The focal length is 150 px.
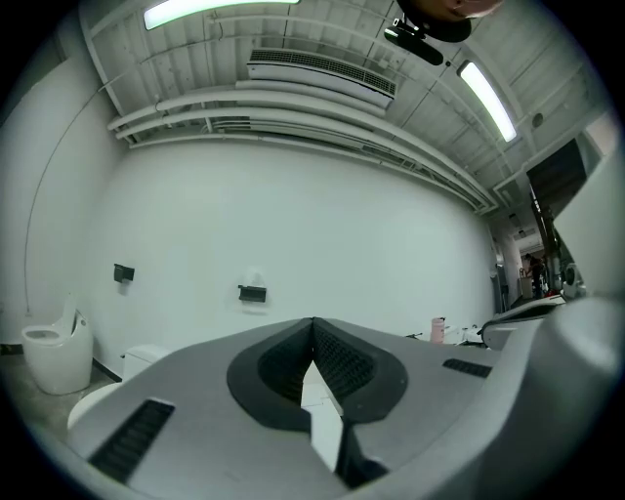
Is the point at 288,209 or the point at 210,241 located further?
the point at 288,209

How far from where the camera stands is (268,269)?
100.5 centimetres

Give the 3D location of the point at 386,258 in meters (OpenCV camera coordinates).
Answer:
(0.671, 0.099, 1.233)

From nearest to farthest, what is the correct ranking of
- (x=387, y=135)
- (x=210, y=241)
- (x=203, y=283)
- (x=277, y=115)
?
1. (x=203, y=283)
2. (x=210, y=241)
3. (x=277, y=115)
4. (x=387, y=135)

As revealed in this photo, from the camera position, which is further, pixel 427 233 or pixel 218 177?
pixel 427 233

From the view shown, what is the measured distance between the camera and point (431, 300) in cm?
121.0

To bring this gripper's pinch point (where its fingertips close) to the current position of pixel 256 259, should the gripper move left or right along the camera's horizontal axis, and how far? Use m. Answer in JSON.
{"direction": "left", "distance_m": 0.400}

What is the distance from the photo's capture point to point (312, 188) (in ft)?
4.240

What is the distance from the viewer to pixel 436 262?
136.8 cm

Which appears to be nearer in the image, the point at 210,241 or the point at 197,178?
the point at 210,241

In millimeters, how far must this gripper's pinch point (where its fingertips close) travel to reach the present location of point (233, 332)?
1030

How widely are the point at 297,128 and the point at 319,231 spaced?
1.154 m

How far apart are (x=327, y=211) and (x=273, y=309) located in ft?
2.912

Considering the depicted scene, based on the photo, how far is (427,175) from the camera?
1.645 meters

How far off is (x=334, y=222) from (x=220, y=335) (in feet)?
3.989

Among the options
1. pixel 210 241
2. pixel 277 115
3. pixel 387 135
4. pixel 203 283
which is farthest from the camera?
pixel 387 135

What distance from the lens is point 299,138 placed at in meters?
1.416

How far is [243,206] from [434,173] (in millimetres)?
2503

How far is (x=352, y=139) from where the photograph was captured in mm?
1378

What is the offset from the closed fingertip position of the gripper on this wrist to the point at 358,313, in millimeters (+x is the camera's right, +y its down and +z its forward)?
(354, 456, 926)

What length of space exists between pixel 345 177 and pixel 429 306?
5.187ft

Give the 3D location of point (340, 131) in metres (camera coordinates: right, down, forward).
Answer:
(0.290, -1.165, 1.236)

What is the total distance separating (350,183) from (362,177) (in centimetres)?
21.8

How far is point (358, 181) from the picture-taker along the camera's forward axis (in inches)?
57.25

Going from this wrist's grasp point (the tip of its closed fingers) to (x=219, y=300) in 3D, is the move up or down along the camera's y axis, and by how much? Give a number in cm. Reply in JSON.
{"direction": "down", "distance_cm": 30.7}

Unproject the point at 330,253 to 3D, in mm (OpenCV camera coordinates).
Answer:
(150, 48, 1136)

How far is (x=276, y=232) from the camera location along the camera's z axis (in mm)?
1097
